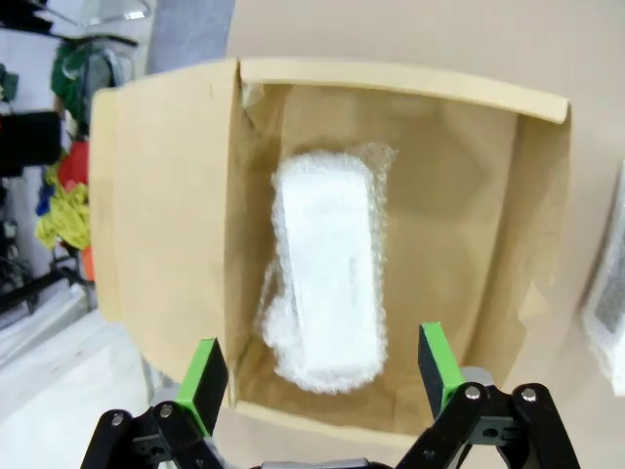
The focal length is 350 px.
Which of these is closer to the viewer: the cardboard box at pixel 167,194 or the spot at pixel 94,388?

cardboard box at pixel 167,194

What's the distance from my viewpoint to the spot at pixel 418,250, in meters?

0.27

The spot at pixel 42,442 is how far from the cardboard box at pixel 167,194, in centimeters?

131

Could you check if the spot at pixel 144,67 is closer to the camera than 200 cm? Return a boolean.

true

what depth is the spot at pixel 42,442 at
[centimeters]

84

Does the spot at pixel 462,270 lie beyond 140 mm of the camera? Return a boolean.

true

